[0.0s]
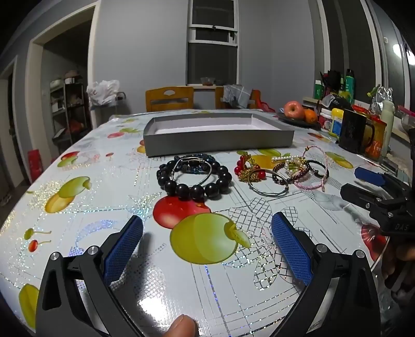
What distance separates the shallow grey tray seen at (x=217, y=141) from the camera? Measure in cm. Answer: about 26.4 centimetres
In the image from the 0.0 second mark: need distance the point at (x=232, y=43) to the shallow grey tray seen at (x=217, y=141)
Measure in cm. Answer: about 161.2 centimetres
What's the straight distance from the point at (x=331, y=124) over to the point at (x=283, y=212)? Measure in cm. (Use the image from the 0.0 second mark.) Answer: about 56.1 centimetres
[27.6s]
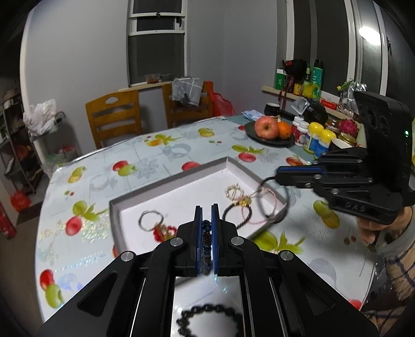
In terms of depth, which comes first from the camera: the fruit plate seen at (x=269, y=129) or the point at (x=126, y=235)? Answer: the point at (x=126, y=235)
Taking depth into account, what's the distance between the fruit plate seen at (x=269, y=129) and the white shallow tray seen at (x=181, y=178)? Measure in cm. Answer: about 34.5 centimetres
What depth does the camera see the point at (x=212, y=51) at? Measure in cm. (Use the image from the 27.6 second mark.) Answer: about 119.1 centimetres
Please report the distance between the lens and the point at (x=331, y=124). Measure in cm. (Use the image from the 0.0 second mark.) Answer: about 46.2 centimetres
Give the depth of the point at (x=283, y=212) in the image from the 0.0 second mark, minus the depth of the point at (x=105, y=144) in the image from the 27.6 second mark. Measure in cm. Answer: -95.1 centimetres
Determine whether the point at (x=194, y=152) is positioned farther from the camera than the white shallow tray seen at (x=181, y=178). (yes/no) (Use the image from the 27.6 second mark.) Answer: yes
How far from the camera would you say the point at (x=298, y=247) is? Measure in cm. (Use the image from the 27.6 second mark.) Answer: about 23.1 centimetres
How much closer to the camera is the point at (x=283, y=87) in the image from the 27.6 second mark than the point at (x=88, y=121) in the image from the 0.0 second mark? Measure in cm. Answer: 115.2 centimetres
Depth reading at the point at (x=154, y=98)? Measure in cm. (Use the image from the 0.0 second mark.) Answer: about 121.1 centimetres
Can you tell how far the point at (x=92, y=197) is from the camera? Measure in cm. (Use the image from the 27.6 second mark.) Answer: about 31.6 centimetres
